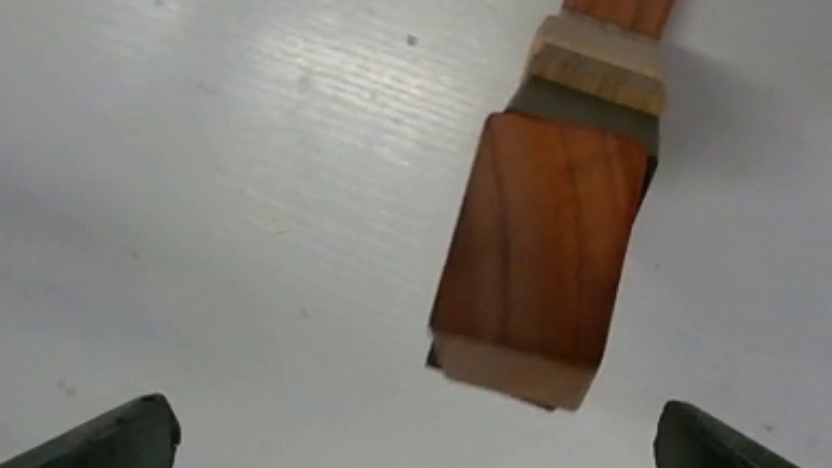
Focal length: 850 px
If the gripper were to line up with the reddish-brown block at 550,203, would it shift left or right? right
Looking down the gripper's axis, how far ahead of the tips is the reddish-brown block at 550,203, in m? 0.029
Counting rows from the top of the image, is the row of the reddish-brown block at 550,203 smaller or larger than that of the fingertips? smaller
